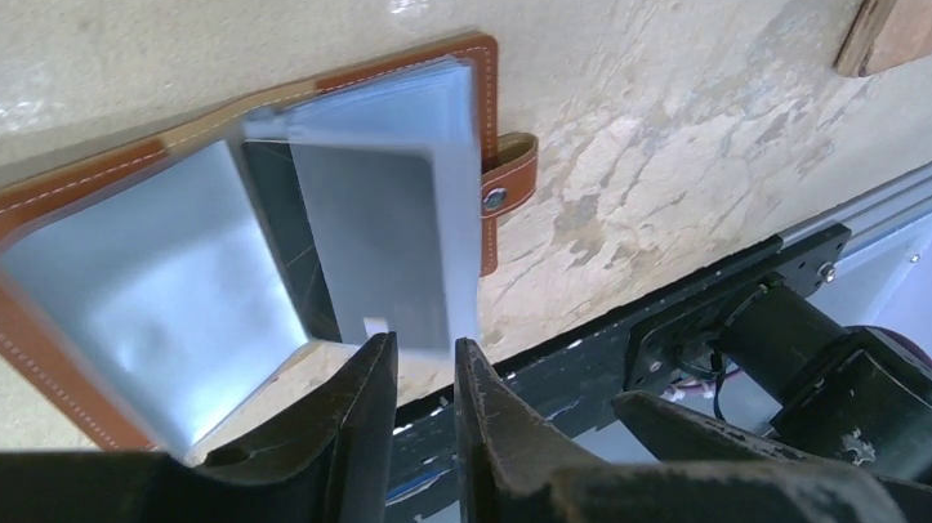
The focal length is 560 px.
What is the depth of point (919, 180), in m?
0.436
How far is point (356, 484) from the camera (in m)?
0.079
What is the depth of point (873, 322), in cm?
61.1
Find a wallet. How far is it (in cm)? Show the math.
Pixel: (280, 227)
Edges: (3, 357), (537, 154)
Size in pixels = √((537 - 3)² + (357 - 154)²) = 571 px
True size ≈ 16.9 cm
Depth = focal length × true size / size in pixels = 560 × 16.9 / 571 = 16.6 cm
